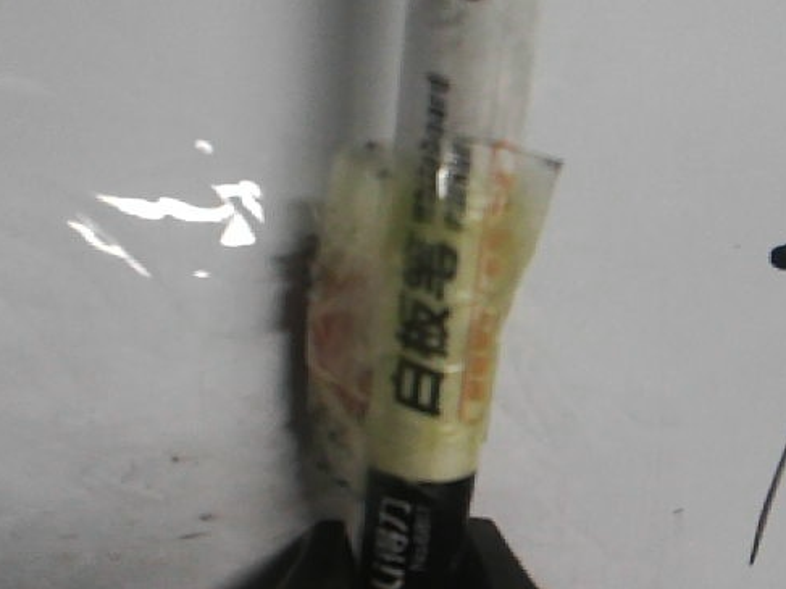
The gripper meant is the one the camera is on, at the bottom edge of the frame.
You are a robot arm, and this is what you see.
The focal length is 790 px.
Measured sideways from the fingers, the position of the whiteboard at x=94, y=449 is 36 millimetres left.
